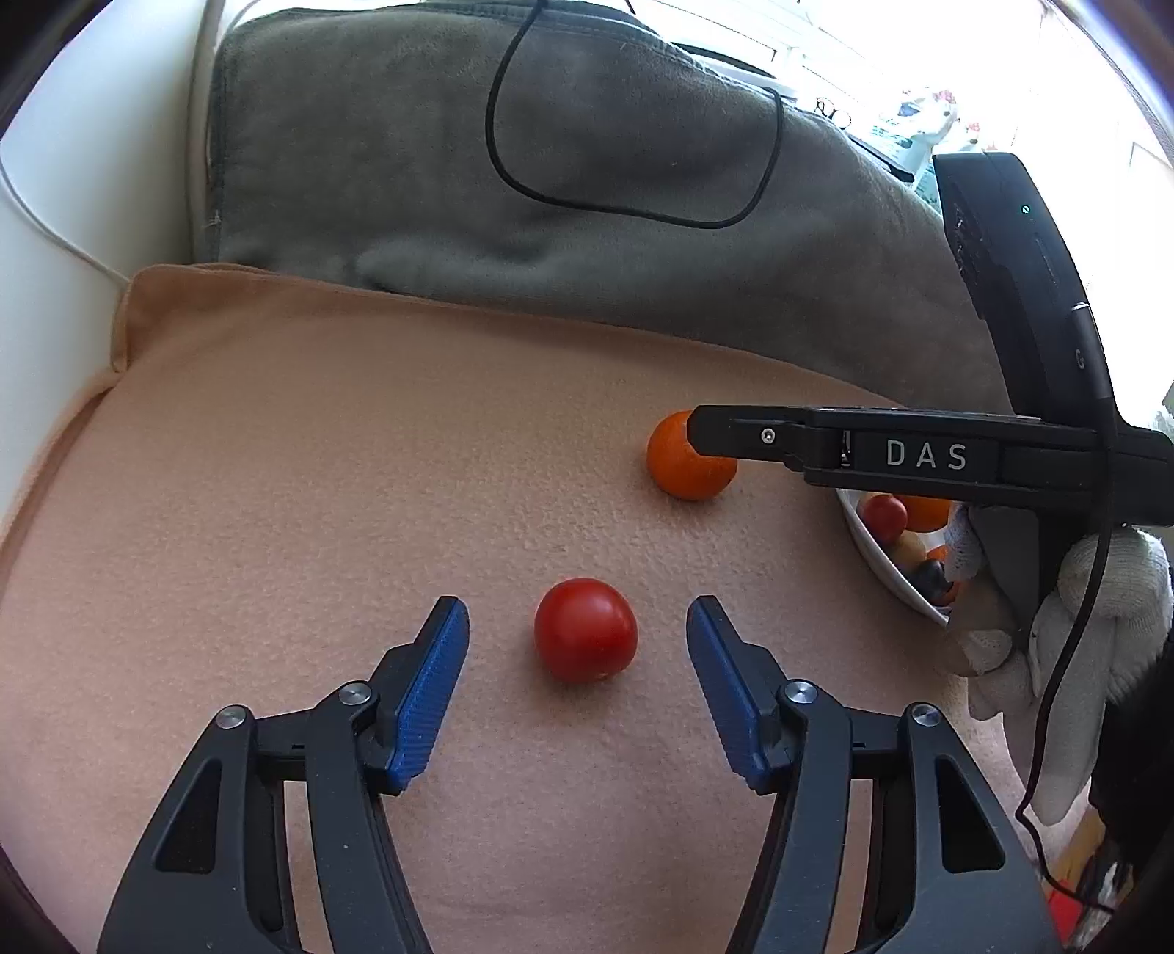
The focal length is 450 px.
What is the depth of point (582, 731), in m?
0.121
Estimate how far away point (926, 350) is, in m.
0.298
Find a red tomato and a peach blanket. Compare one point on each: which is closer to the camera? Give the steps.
Red tomato: pixel (585, 630), depth ≈ 12.2 cm
Peach blanket: pixel (331, 456), depth ≈ 16.2 cm
Comparison: 12.2 < 16.2
Closer: red tomato
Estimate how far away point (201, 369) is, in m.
0.168
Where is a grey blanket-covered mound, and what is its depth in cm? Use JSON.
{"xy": [588, 169], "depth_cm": 19.3}
